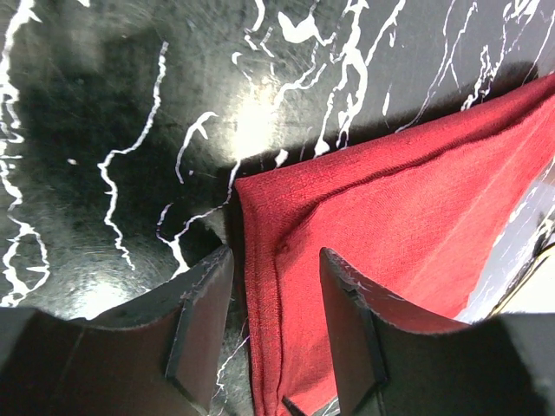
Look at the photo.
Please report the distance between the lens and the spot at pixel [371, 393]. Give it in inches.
~2.8 in

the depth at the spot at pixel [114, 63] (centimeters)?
~9.3 cm

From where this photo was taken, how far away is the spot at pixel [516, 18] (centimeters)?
~18.0 cm

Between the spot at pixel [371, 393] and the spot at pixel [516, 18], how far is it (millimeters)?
~209 mm

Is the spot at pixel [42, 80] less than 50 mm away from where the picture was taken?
nope

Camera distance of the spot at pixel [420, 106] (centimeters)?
~17.3 cm

